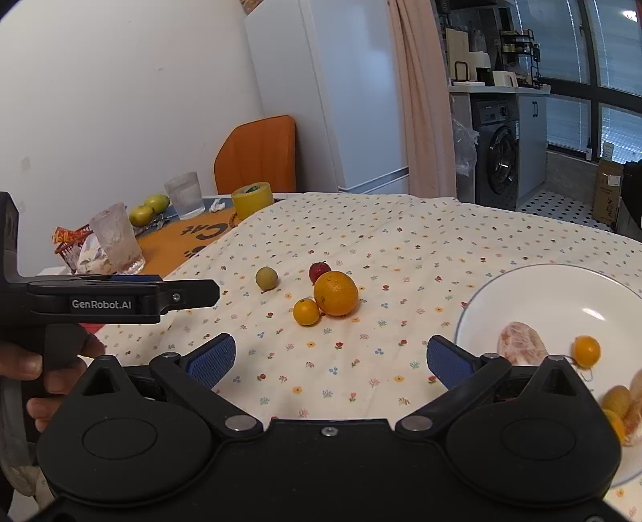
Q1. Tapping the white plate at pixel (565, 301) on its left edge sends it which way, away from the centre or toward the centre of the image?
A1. away from the centre

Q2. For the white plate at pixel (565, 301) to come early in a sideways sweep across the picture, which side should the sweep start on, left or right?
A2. right

